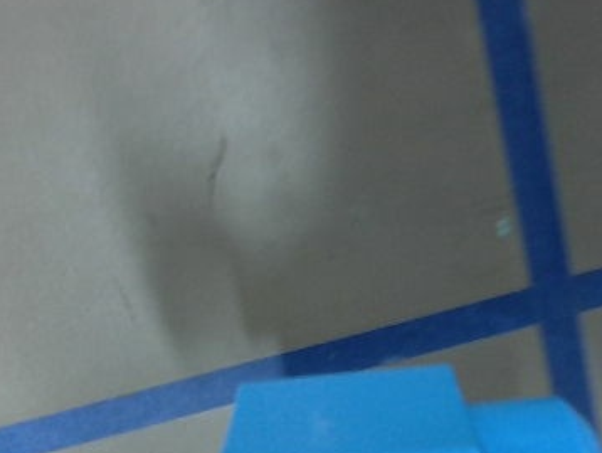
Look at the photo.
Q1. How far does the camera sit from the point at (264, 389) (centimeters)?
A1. Roughly 13.5 cm

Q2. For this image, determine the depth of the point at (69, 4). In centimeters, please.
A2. Roughly 18.3 cm

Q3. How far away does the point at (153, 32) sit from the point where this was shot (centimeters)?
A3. Roughly 18.3 cm

